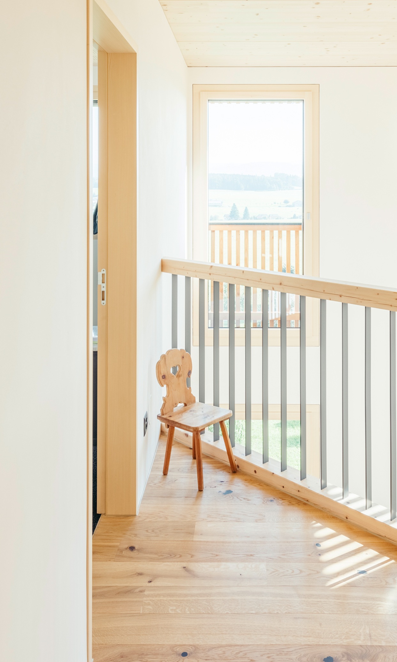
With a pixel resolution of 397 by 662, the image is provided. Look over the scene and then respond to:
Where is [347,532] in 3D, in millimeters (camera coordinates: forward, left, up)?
(2195, -600, -810)

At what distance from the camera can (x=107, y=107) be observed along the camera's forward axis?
7.24ft

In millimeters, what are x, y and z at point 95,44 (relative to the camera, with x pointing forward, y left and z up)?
(2127, 408, 1129)

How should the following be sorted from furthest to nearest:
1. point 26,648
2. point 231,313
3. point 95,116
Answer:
point 95,116 > point 231,313 > point 26,648

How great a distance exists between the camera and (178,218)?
12.6ft

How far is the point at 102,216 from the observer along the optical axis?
7.37 ft

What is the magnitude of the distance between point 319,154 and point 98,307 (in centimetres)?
284

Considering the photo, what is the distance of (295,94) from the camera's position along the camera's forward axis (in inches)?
172

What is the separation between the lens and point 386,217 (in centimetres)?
447

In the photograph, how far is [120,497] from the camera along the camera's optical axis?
2330 mm

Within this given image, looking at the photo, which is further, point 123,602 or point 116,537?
point 116,537

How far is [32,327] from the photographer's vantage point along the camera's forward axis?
105cm

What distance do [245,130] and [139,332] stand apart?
9.05 feet

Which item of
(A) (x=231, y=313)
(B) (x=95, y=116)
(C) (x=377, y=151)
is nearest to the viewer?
(A) (x=231, y=313)

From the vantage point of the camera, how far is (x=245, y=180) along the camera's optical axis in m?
4.54

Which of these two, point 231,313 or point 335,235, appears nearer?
point 231,313

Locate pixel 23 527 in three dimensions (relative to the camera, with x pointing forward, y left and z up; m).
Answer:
(1.02, 0.33, -0.37)

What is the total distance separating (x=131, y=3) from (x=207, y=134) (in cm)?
238

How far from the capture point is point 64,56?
4.06 ft

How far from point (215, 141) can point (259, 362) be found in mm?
1875

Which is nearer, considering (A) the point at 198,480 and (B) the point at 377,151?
(A) the point at 198,480

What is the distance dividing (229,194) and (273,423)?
2.01 meters

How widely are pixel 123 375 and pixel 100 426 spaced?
24 cm
